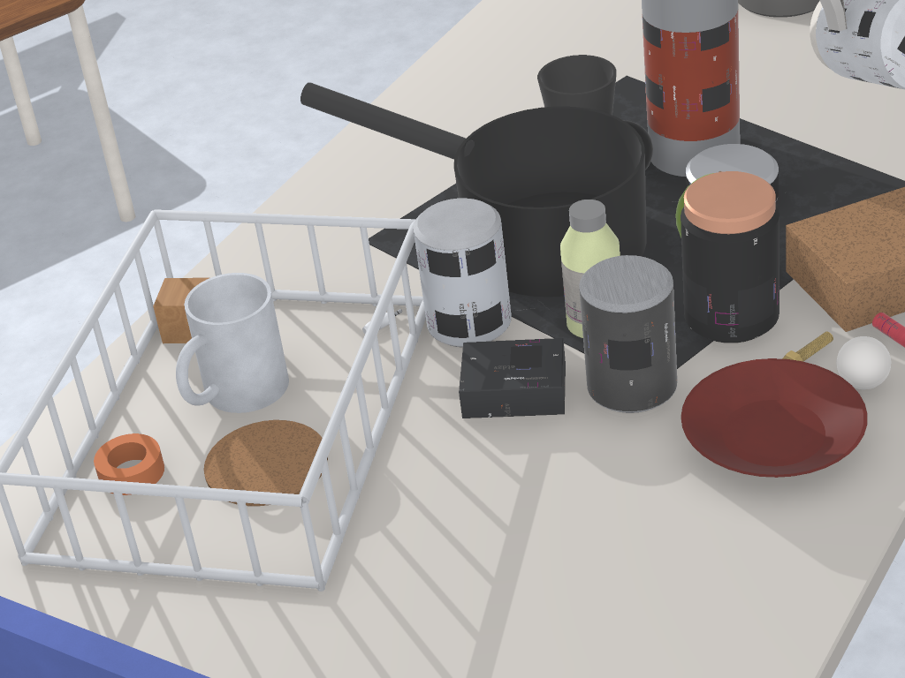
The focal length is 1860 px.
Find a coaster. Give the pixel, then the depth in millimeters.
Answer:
(263, 458), 1508 millimeters

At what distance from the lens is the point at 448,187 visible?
1.81m

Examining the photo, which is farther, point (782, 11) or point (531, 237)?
point (782, 11)

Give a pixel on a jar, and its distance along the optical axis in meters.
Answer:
(730,257), 1.507 meters

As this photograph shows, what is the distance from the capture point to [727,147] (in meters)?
1.74

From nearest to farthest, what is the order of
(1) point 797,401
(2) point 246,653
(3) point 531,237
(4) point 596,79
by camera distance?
(2) point 246,653 < (1) point 797,401 < (3) point 531,237 < (4) point 596,79

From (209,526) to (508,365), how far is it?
27.6cm

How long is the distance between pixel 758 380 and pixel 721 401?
0.04 m

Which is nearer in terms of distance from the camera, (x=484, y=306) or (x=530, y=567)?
(x=530, y=567)

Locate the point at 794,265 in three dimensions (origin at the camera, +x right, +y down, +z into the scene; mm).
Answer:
(297, -64, 1617)

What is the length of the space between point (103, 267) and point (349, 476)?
1.93 metres

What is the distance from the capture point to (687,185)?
5.660 ft

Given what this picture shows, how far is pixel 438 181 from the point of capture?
1.82 metres

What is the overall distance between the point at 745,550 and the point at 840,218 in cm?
36.8

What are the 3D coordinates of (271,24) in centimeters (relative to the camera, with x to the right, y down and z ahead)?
(-38.3, -66.8, 395.4)

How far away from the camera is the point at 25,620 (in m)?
1.08

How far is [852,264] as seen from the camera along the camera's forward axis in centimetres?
155.3

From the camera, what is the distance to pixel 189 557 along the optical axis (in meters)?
1.43

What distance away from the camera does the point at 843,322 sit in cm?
156.0
